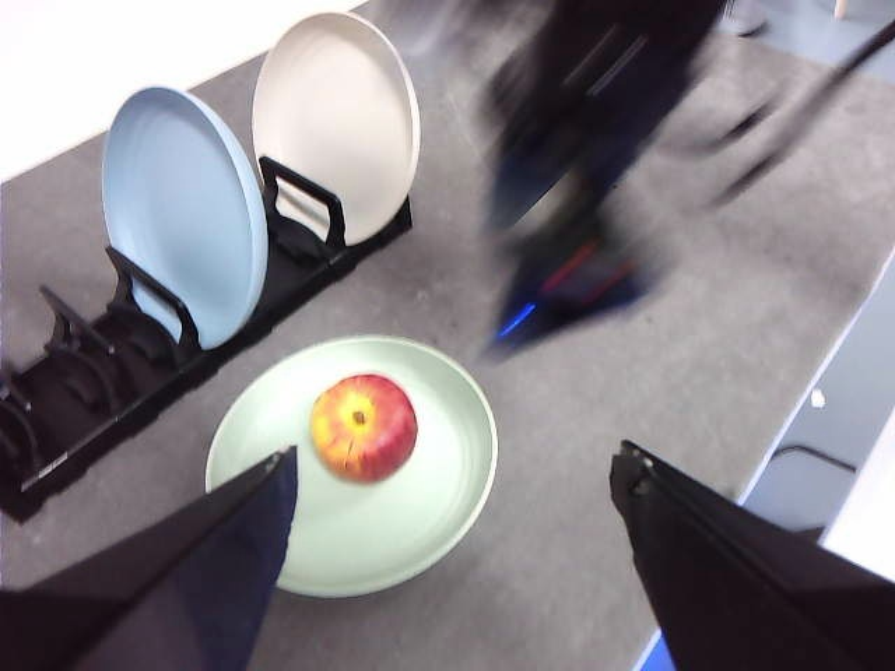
1. Taking rightward in the camera view as positive, is the sideways position of the apple minus that of the gripper negative or positive?
negative
2. If the gripper's shell got scuffed by the apple, which side, left or right in the camera's view, would the scuff least likely be on?
right
